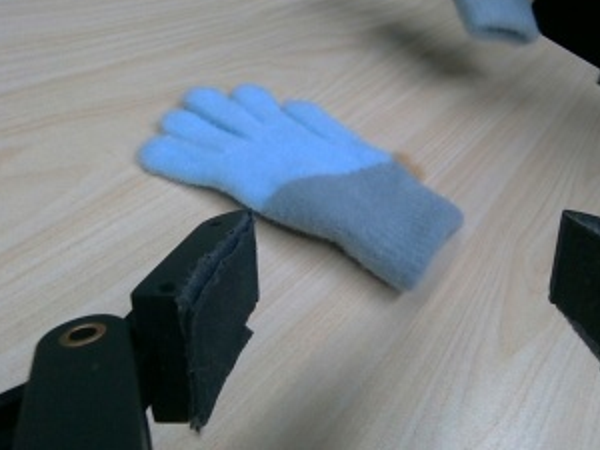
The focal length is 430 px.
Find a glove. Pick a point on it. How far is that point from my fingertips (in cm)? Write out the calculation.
Where the fingertips would meet: pixel (407, 235), depth: about 11.2 cm
Glove: pixel (257, 149), depth: about 18.4 cm
Forward = object depth - fingertip depth = 18.4 - 11.2 = 7.2 cm
Right of the fingertips: about -5.7 cm
Down from the fingertips: about -3.2 cm
Distance = sqrt(forward^2 + right^2 + down^2) = sqrt(7.2^2 + (-5.7)^2 + (-3.2)^2) = 9.7 cm
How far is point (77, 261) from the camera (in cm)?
13.8
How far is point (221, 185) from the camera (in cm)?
16.8
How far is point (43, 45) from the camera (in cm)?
20.0
